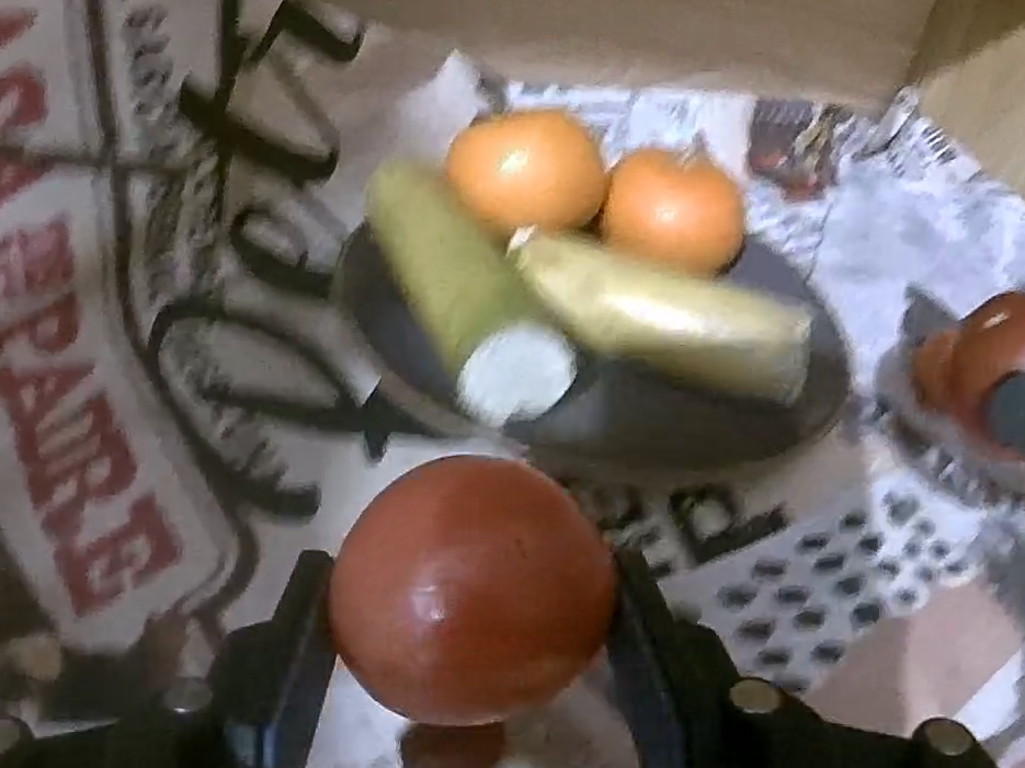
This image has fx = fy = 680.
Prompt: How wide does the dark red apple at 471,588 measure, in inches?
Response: 1.6 in

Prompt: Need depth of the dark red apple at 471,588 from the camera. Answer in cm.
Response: 9.1 cm

